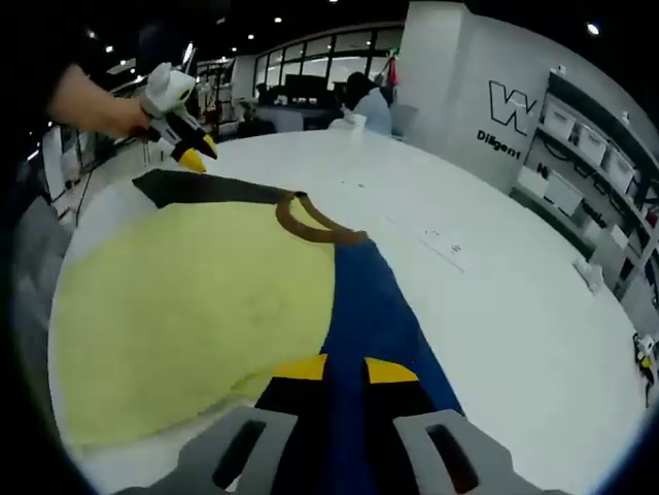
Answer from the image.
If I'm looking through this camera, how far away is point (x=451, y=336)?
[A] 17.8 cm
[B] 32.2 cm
A
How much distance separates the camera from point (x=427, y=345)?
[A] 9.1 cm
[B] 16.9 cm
B
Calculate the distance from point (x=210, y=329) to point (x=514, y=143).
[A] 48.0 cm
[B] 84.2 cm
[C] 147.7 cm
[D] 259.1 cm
D
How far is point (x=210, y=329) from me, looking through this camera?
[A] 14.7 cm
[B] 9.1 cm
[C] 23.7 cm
A
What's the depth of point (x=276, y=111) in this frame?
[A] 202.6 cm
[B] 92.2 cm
A
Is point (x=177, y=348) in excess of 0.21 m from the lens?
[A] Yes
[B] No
B
